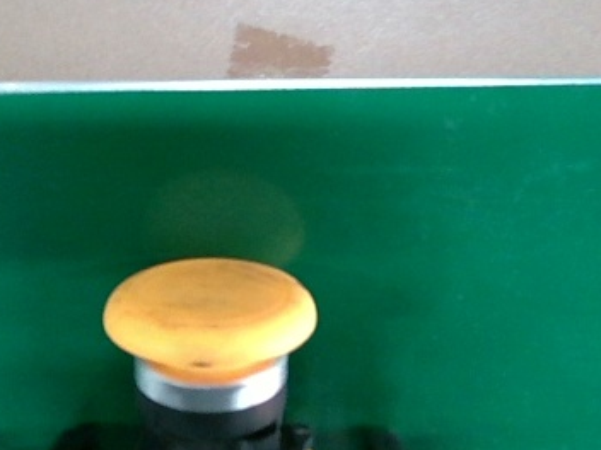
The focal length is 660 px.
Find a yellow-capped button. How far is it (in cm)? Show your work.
Location: (209, 319)
Opposite edges: (105, 320), (315, 320)
Apparent size = 315 - 105 = 210 px
True size: about 3.9 cm
Depth = focal length * true size / apparent size = 660 * 3.9 / 210 = 12.3 cm
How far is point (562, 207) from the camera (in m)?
0.137
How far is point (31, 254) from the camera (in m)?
0.136
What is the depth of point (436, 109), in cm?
13.1
